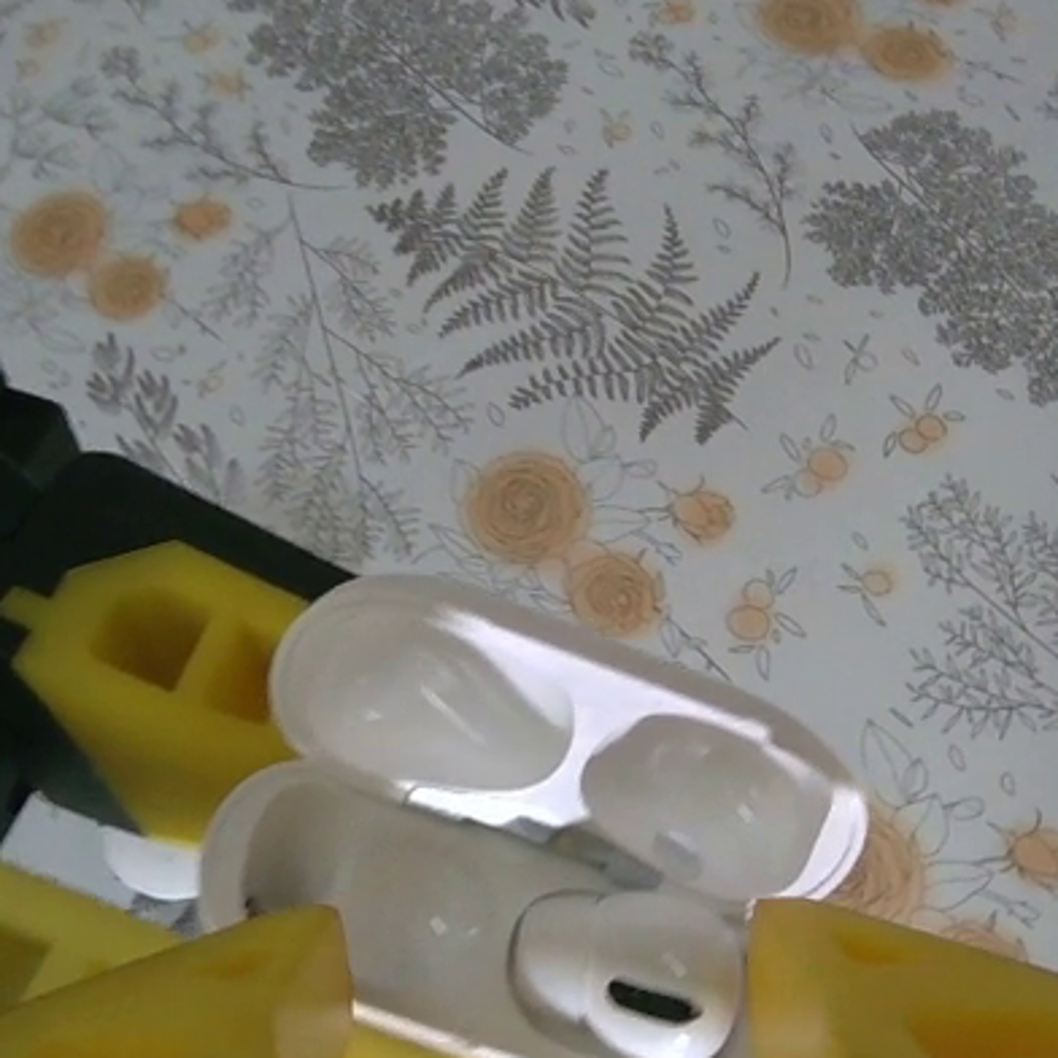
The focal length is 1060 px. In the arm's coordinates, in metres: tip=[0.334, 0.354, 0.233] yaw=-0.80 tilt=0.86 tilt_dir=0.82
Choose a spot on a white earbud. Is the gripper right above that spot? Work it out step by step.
White earbud: pixel (641, 964)
Where the gripper would land: (553, 958)
Gap right in the image ≈ 0.008 m
Gap up in the image ≈ -0.001 m
Image right, in the arm's axes = (cos(yaw), sin(yaw)) = (cos(-0.80), sin(-0.80)) = (0.697, -0.717)
Image up, in the arm's axes = (-sin(yaw), cos(yaw)) = (0.717, 0.697)
Move = gap right · image right + gap up · image up = 0.008 · (0.697, -0.717) + (-0.001) · (0.717, 0.697) = (0.005, -0.006) m
Goal = tip + move = (0.334, 0.354) + (0.005, -0.006) = (0.339, 0.348) m
Distance to move = √(0.005² + (-0.006)²) = 0.008 m
Lined up (within 0.02 m)? 0.008 < 0.02, so yes
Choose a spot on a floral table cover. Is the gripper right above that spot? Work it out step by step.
Floral table cover: pixel (856, 303)
Where the gripper would land: (553, 958)
Gap right in the image ≈ 0.101 m
Gap up in the image ≈ 0.223 m
Image right, in the arm's axes = (cos(yaw), sin(yaw)) = (cos(-0.80), sin(-0.80)) = (0.697, -0.717)
Image up, in the arm's axes = (-sin(yaw), cos(yaw)) = (0.717, 0.697)
Move = gap right · image right + gap up · image up = 0.101 · (0.697, -0.717) + 0.223 · (0.717, 0.697) = (0.230, 0.083) m
Goal = tip + move = (0.334, 0.354) + (0.230, 0.083) = (0.564, 0.437) m
Distance to move = √(0.230² + 0.083²) = 0.245 m
Lined up (within 0.02 m)? 0.245 ≥ 0.02, so no
